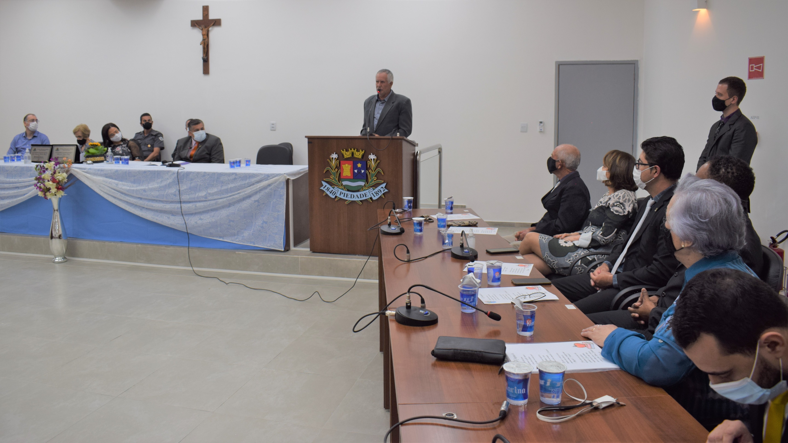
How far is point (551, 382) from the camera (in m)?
1.13
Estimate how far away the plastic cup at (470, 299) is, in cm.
171.7
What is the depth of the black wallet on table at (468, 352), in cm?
136.0
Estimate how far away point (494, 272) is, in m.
2.02
